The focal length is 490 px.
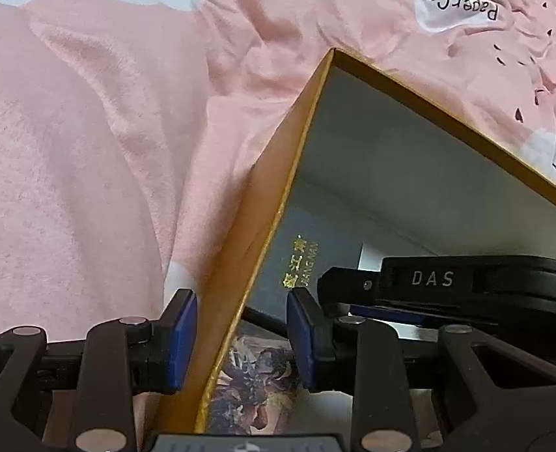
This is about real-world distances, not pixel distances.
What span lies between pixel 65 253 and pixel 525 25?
80.4cm

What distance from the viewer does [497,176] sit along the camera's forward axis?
0.282m

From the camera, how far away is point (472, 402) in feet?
0.235

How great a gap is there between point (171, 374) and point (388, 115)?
21.0 cm

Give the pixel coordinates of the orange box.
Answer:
[263,232]

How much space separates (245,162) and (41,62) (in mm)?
171

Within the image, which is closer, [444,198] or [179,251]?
[179,251]

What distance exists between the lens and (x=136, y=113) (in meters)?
0.219

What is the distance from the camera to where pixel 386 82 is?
0.821ft

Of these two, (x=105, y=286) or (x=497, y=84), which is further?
(x=497, y=84)

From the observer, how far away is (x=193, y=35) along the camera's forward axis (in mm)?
286

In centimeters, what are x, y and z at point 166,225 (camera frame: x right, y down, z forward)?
(-5.4, 0.0, 23.3)

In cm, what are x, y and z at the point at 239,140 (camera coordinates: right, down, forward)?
(-2.6, -6.0, 33.6)

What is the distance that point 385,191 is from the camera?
0.322 meters

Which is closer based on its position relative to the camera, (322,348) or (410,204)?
(322,348)

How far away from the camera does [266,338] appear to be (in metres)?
0.255

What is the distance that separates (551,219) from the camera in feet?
0.968

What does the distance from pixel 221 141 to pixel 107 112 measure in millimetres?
126

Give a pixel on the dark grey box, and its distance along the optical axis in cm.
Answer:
[299,265], 27.1 cm
